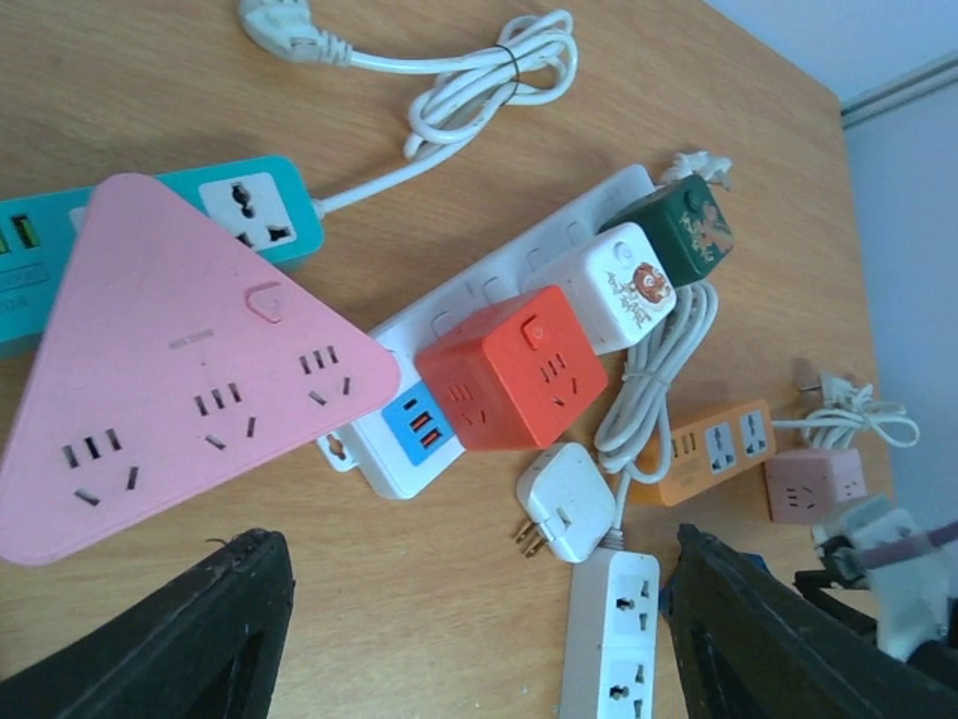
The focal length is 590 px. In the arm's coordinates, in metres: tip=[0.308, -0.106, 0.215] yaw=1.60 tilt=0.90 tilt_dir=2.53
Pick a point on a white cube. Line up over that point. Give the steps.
White cube: pixel (620, 285)
Spot straight below the gripper: (200, 514)
Error right in the image ~ 0.175 m
Error up in the image ~ 0.118 m
Image right, in the arm's axes = (cos(yaw), sin(yaw)) = (cos(1.60), sin(1.60)) = (-0.029, 1.000)
Image up, in the arm's axes = (-sin(yaw), cos(yaw)) = (-1.000, -0.029)
Move = error right * image right + error up * image up = 0.175 * (-0.029, 1.000) + 0.118 * (-1.000, -0.029) = (-0.123, 0.172) m
Target = tip + move = (0.308, -0.106) + (-0.123, 0.172) = (0.185, 0.066) m
Length of the move = sqrt((-0.123)**2 + 0.172**2) = 0.211 m
Lined up to begin with (within 0.02 m)? 0.211 >= 0.02, so no
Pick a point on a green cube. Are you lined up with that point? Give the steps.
Green cube: pixel (690, 225)
Spot straight below the gripper: (200, 514)
Error right in the image ~ 0.239 m
Error up in the image ~ 0.169 m
Image right, in the arm's axes = (cos(yaw), sin(yaw)) = (cos(1.60), sin(1.60)) = (-0.029, 1.000)
Image up, in the arm's axes = (-sin(yaw), cos(yaw)) = (-1.000, -0.029)
Move = error right * image right + error up * image up = 0.239 * (-0.029, 1.000) + 0.169 * (-1.000, -0.029) = (-0.176, 0.234) m
Target = tip + move = (0.308, -0.106) + (-0.176, 0.234) = (0.132, 0.128) m
Length of the move = sqrt((-0.176)**2 + 0.234**2) = 0.293 m
Lined up (within 0.02 m)? 0.293 >= 0.02, so no
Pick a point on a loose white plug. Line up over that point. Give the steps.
Loose white plug: pixel (566, 502)
Spot straight below the gripper: (200, 514)
Error right in the image ~ 0.205 m
Error up in the image ~ 0.005 m
Image right, in the arm's axes = (cos(yaw), sin(yaw)) = (cos(1.60), sin(1.60)) = (-0.029, 1.000)
Image up, in the arm's axes = (-sin(yaw), cos(yaw)) = (-1.000, -0.029)
Move = error right * image right + error up * image up = 0.205 * (-0.029, 1.000) + 0.005 * (-1.000, -0.029) = (-0.011, 0.205) m
Target = tip + move = (0.308, -0.106) + (-0.011, 0.205) = (0.297, 0.099) m
Length of the move = sqrt((-0.011)**2 + 0.205**2) = 0.205 m
Lined up to begin with (within 0.02 m)? 0.205 >= 0.02, so no
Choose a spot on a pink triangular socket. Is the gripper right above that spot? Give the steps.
Pink triangular socket: pixel (181, 373)
Spot straight below the gripper: (200, 514)
Error right in the image ~ -0.024 m
Error up in the image ~ 0.051 m
Image right, in the arm's axes = (cos(yaw), sin(yaw)) = (cos(1.60), sin(1.60)) = (-0.029, 1.000)
Image up, in the arm's axes = (-sin(yaw), cos(yaw)) = (-1.000, -0.029)
Move = error right * image right + error up * image up = -0.024 * (-0.029, 1.000) + 0.051 * (-1.000, -0.029) = (-0.050, -0.025) m
Target = tip + move = (0.308, -0.106) + (-0.050, -0.025) = (0.258, -0.131) m
Length of the move = sqrt((-0.050)**2 + (-0.025)**2) = 0.056 m
Lined up (within 0.02 m)? 0.056 >= 0.02, so no
